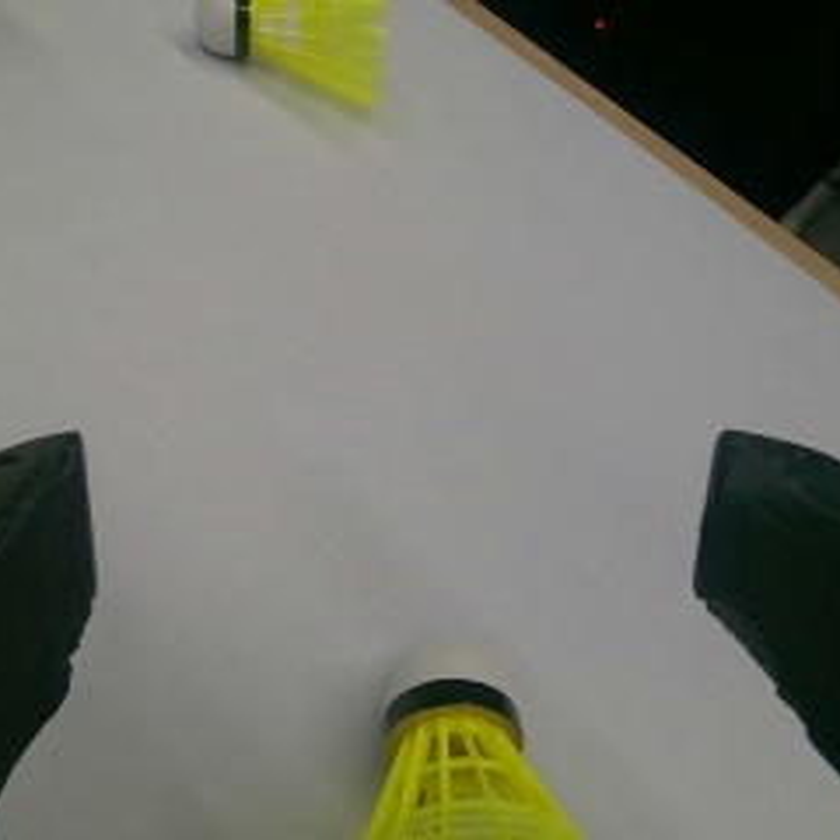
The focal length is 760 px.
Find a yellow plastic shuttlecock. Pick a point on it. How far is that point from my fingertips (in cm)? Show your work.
Where the fingertips would meet: pixel (387, 478), depth ≈ 11.2 cm
Yellow plastic shuttlecock: pixel (288, 43), depth ≈ 31.2 cm
Ahead = object depth − fingertip depth = 31.2 − 11.2 = 20.0 cm
Right of the fingertips ≈ -2.4 cm
Down from the fingertips ≈ -16.4 cm
Straight-line distance = √(ahead² + right² + down²) = √(20.0² + (-2.4)² + (-16.4)²) = 26.0 cm
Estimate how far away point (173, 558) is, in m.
0.169
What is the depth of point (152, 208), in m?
0.245
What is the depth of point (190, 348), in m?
0.211
